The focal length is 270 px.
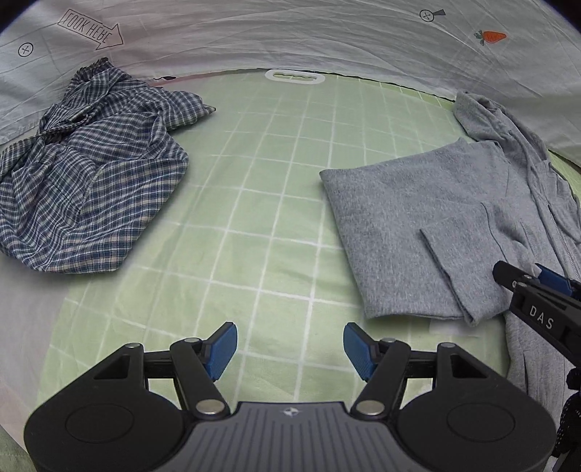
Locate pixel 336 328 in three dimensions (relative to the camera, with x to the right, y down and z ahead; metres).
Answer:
(0.032, 0.044, 0.185)

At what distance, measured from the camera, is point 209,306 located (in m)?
0.188

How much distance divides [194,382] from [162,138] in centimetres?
26.6

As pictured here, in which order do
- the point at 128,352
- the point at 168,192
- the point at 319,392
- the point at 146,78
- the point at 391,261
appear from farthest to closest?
the point at 146,78, the point at 168,192, the point at 391,261, the point at 319,392, the point at 128,352

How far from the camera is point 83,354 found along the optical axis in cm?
16.2

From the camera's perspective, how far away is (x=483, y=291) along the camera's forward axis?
181mm

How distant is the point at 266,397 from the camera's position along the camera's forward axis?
16.1 cm

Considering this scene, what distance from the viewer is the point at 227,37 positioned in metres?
0.339

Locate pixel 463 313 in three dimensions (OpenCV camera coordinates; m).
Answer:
(0.135, 0.038, 0.180)

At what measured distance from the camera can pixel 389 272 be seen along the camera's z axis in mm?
184

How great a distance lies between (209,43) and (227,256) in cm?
41.6

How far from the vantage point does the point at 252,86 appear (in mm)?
345

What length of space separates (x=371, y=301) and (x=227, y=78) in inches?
16.32

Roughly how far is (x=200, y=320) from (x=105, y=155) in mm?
234

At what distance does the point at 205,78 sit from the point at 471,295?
48.3 cm

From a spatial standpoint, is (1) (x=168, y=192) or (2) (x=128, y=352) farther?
(1) (x=168, y=192)

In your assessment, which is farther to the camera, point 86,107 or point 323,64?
point 323,64

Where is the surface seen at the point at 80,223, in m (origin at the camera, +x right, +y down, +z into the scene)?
(-0.206, -0.042, 0.207)

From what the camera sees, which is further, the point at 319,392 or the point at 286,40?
the point at 286,40

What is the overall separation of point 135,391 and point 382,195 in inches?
9.05

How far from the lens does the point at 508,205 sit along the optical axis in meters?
0.220

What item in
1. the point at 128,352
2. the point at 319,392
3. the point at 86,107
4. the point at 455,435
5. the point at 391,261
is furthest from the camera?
the point at 86,107

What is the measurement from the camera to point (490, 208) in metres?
0.206
